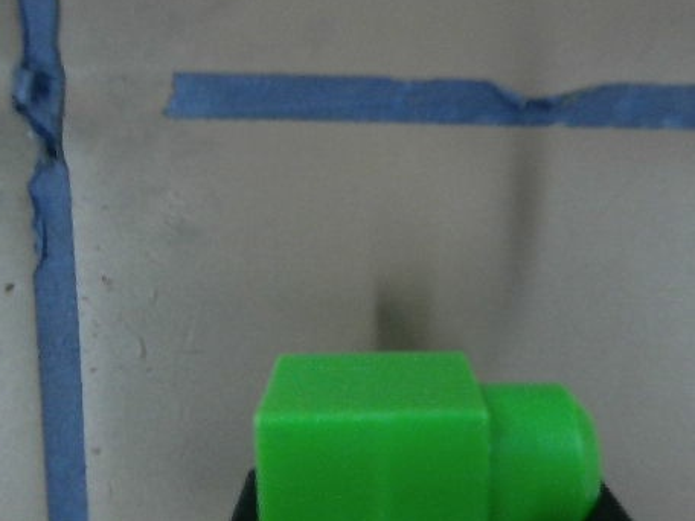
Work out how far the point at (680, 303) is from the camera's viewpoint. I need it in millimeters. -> 170 mm
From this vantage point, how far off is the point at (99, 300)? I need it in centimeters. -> 17.2 cm
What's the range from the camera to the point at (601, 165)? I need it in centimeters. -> 16.3 cm
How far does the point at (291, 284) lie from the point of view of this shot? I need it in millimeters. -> 171 mm
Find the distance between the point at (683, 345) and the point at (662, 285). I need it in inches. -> 0.6 in
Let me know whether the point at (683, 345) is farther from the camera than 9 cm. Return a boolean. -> true
